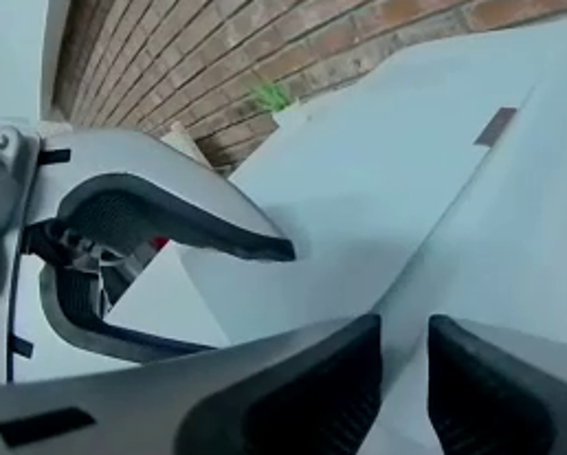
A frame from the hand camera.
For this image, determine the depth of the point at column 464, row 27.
0.386 metres.
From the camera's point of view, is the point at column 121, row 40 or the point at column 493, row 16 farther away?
The point at column 121, row 40.
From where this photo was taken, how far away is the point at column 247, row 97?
0.846 metres.
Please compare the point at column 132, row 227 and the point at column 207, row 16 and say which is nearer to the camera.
The point at column 132, row 227.
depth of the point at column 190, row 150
1.096 metres.
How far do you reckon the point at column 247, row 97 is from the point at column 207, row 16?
0.223 metres.
